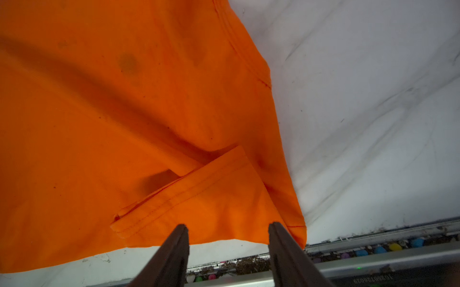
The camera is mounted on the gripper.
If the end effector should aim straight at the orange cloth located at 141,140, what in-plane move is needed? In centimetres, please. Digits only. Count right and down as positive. [-8.4, -1.8]
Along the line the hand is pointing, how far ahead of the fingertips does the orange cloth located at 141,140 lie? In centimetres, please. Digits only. 7.6
